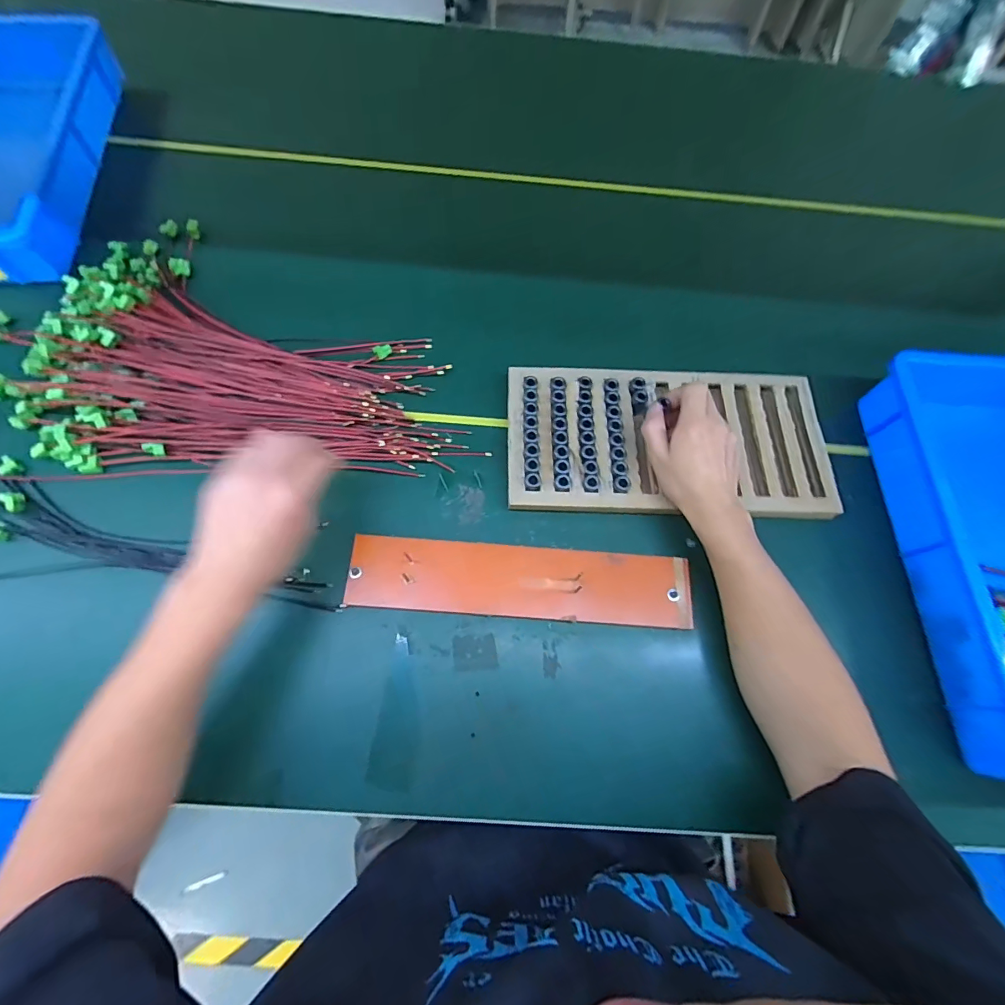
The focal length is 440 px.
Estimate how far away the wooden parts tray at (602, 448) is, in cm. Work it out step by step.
Edges: (506, 439), (829, 450)
Physical size ~ 35.9 cm
Size in the image = sqrt((829 - 506)**2 + (450 - 439)**2) = 323 px
Depth = focal length * physical size / size in the image = 440 * 35.9 / 323 = 48.9 cm
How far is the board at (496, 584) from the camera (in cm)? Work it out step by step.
Edges: (348, 568), (691, 595)
Physical size ~ 35.3 cm
Size in the image = sqrt((691 - 348)**2 + (595 - 568)**2) = 344 px
Depth = focal length * physical size / size in the image = 440 * 35.3 / 344 = 45.2 cm
